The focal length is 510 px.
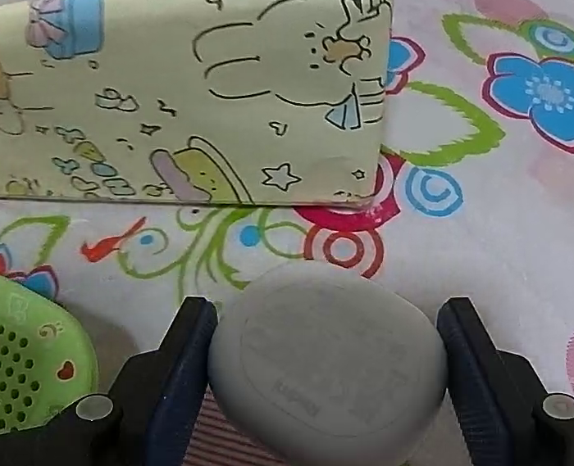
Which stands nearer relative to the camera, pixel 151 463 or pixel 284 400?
pixel 151 463

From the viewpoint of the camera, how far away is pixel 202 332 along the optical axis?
0.108m

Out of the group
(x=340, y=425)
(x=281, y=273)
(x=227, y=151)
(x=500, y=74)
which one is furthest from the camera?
(x=500, y=74)

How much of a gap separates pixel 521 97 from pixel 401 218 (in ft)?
0.356

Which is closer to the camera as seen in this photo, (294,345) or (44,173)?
(294,345)

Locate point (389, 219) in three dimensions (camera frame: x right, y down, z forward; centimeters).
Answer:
(4.0, -0.5, 19.7)

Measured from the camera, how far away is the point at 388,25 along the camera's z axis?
0.443ft

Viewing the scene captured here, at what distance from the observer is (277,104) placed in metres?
0.156

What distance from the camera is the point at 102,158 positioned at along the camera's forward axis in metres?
0.183

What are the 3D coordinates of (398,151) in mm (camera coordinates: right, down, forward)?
(50, -36, 220)

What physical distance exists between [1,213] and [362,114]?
0.172m

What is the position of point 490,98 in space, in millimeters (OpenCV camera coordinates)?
(105, -68, 239)

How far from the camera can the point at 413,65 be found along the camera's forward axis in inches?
10.21

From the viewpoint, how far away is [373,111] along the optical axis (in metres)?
0.159

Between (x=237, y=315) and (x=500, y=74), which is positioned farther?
(x=500, y=74)

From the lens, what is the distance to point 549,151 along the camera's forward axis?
21.4cm

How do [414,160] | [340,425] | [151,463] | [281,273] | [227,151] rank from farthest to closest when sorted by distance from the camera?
[414,160] > [227,151] > [281,273] > [340,425] > [151,463]

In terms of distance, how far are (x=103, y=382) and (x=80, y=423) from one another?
0.094 meters

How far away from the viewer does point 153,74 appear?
14.8cm

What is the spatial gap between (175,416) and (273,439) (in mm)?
22

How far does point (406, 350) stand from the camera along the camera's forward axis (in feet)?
0.338

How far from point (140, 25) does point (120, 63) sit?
0.055 feet

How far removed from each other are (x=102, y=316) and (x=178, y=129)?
7.5cm
